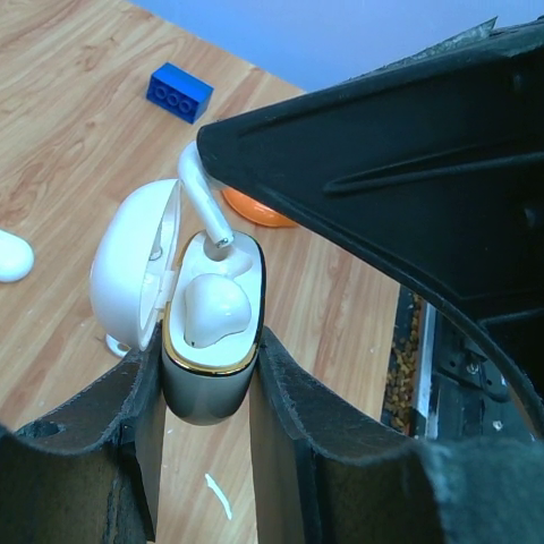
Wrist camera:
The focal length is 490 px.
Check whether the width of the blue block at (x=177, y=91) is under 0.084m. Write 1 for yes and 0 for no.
1
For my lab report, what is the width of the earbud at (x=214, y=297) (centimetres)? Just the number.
1.5
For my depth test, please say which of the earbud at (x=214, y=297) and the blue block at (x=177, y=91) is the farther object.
blue block
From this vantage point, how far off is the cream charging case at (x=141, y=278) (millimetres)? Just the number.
100
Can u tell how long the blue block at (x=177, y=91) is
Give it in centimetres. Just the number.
6.9
